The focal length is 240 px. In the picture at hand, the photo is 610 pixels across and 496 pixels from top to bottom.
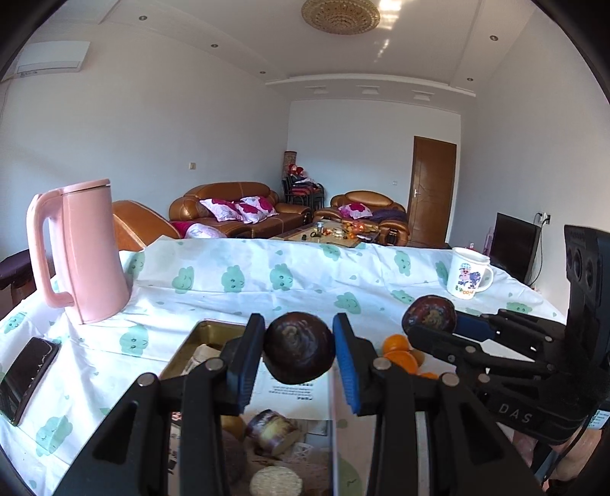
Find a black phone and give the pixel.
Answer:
(27, 376)

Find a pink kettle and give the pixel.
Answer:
[90,256]

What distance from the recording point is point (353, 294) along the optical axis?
1.390 ft

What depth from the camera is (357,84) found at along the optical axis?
3.080m

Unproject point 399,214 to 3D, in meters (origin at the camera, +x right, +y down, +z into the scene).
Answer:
(1.666, -0.769, 3.557)

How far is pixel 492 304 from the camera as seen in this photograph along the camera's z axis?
1.250 ft

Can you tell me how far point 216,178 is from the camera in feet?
10.046

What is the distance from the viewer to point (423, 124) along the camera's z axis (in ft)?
11.314

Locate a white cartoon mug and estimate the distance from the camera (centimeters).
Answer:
(467,277), 40.8 centimeters

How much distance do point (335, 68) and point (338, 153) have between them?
5.779 ft

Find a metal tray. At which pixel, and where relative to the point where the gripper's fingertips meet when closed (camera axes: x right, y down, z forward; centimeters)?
[214, 330], offset (-9.9, 4.7, 12.2)

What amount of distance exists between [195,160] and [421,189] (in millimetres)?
3868

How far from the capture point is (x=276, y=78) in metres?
3.241

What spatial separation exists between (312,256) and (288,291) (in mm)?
97

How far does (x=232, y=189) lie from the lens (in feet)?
10.138

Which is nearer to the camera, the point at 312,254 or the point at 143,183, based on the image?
the point at 312,254

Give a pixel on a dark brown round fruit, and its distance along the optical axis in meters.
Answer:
[299, 351], 0.106 meters

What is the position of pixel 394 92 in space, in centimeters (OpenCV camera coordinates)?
(172.1, -302.0, 312.2)

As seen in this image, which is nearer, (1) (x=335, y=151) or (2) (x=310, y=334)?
(2) (x=310, y=334)

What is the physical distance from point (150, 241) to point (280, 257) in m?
0.913

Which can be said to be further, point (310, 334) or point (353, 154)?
point (353, 154)

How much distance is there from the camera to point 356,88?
10.767 feet
